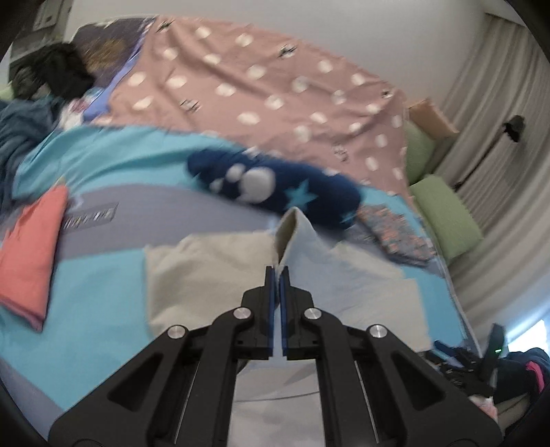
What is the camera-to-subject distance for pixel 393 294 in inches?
12.65

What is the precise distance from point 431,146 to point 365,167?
778 millimetres

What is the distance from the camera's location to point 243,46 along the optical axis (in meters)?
0.695

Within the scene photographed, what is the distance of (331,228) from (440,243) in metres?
0.882

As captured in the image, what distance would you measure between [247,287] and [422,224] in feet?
2.676

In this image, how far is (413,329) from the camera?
27.9 cm

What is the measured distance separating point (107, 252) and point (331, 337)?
31.1 cm

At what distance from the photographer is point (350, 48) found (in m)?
0.808

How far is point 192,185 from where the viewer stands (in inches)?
15.69

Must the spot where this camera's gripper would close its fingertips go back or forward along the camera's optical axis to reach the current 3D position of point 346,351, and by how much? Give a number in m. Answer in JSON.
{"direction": "back", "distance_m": 0.076}

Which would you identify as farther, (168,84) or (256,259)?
(168,84)

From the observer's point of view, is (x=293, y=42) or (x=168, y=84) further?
(x=293, y=42)

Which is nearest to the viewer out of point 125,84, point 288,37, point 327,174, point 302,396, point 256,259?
point 302,396

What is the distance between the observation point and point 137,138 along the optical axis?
1.400ft

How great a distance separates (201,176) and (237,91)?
1.701 feet

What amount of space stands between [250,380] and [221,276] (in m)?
0.129

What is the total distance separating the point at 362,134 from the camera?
2.948 ft

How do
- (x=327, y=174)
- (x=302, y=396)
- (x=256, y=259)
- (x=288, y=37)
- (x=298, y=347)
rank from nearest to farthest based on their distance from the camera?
(x=298, y=347), (x=302, y=396), (x=256, y=259), (x=327, y=174), (x=288, y=37)

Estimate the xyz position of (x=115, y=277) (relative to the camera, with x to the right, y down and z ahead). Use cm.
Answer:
(-20.5, 7.7, 20.7)

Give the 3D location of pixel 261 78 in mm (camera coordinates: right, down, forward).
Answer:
(-60, -588, 751)

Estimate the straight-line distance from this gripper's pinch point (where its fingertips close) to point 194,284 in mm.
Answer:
137

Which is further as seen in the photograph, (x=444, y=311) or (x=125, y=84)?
(x=125, y=84)

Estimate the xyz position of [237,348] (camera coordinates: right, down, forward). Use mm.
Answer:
(-13, 45, 62)

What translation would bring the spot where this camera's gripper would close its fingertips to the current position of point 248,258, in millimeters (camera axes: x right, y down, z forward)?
(-35, 20, 149)

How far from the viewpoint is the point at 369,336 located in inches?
2.40

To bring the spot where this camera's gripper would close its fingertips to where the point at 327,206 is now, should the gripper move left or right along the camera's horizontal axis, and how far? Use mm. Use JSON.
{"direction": "right", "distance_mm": 93}

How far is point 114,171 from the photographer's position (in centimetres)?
36.6
